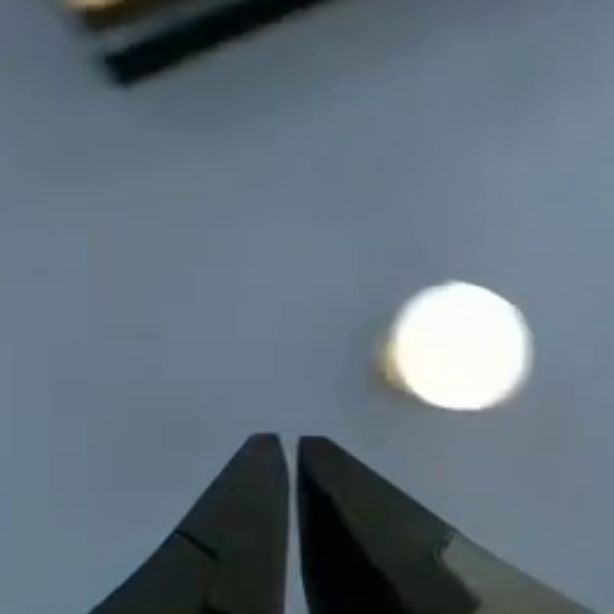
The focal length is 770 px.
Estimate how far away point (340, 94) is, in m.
0.217
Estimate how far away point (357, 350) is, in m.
0.214
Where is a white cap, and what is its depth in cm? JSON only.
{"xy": [458, 345], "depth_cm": 15.2}
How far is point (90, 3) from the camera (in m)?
0.188
